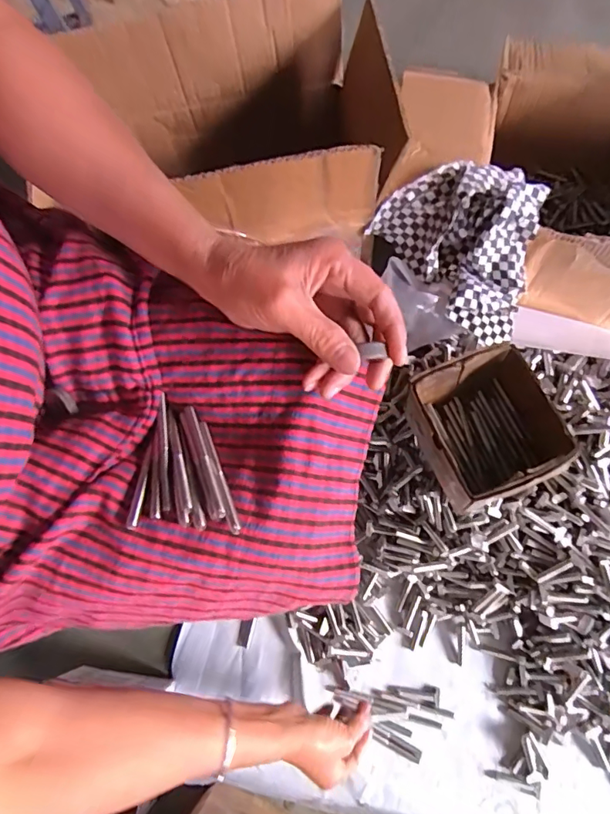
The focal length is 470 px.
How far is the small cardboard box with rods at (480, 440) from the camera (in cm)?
53.9
